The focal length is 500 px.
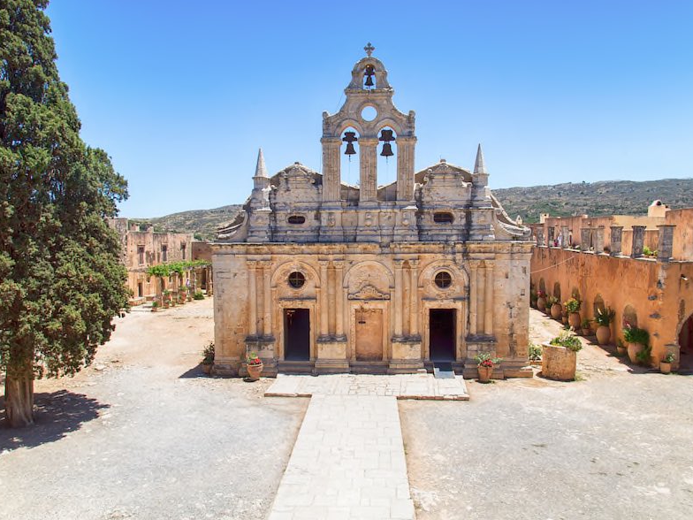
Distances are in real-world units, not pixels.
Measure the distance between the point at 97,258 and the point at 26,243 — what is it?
6.16ft

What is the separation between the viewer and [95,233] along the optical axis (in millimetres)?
15233

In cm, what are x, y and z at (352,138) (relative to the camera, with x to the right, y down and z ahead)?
(23, -473, 1961)

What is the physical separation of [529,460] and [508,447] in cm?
81

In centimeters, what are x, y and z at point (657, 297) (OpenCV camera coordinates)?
(1206, 146, 1943)

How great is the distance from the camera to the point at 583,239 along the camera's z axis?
94.2 feet

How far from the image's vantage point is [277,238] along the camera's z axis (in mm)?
19642

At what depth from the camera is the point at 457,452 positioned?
13.1 m

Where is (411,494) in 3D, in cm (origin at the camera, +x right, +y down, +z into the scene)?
(144, 519, 1111)

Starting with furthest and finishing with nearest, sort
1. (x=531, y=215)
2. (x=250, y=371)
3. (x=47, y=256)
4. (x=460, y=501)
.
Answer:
(x=531, y=215), (x=250, y=371), (x=47, y=256), (x=460, y=501)

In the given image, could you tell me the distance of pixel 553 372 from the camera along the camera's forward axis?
61.8 ft

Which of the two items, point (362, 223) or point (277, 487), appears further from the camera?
point (362, 223)

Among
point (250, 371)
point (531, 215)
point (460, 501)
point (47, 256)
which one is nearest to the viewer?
point (460, 501)

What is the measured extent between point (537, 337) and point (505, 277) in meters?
8.44

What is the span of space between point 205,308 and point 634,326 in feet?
91.6

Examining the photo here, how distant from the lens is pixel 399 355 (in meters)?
19.0

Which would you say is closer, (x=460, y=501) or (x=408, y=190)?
(x=460, y=501)

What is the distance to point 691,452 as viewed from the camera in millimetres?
12919

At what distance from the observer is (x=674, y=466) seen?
40.0 feet

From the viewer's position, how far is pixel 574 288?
2826 cm

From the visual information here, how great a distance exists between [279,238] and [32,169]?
8.68 metres

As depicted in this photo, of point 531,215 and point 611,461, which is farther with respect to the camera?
point 531,215

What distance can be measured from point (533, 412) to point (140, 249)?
33.6m
